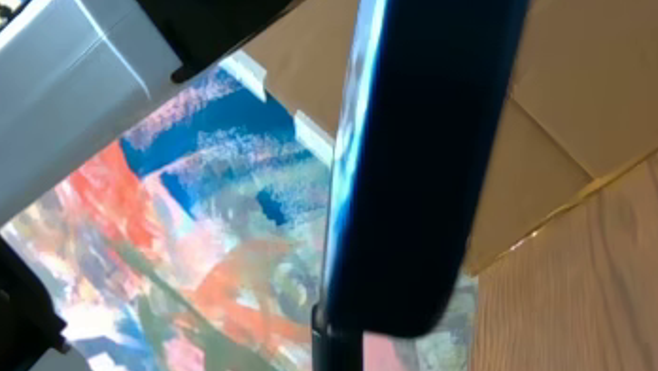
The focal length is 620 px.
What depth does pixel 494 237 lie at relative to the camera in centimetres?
85.5

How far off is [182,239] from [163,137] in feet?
0.61

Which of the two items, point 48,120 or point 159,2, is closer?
point 159,2

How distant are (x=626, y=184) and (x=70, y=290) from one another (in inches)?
38.75

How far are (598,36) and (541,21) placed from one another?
0.06 metres

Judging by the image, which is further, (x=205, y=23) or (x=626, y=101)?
(x=626, y=101)

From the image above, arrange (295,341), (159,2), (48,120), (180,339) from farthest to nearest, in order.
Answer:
1. (180,339)
2. (295,341)
3. (48,120)
4. (159,2)

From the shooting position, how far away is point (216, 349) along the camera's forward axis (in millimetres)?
1128

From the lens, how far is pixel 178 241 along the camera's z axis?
3.414ft

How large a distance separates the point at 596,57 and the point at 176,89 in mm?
602

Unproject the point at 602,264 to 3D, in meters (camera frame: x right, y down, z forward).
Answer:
(0.286, 0.083, 0.640)

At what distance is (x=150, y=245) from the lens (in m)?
1.06

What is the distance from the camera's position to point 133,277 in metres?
1.11

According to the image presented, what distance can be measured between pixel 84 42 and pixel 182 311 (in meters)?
0.96

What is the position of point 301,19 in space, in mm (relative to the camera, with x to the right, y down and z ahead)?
(-34, -206, 782)

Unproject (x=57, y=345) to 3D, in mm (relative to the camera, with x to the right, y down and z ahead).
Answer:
(-147, 87, 325)

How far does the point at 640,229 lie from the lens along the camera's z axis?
634 mm

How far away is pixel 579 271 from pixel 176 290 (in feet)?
2.30

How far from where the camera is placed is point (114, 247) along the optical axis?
1.09 m

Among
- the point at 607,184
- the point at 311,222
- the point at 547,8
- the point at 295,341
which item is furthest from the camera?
the point at 295,341

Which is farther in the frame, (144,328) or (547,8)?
(144,328)

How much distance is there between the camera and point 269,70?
83.2cm

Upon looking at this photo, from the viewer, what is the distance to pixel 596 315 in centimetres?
58.7
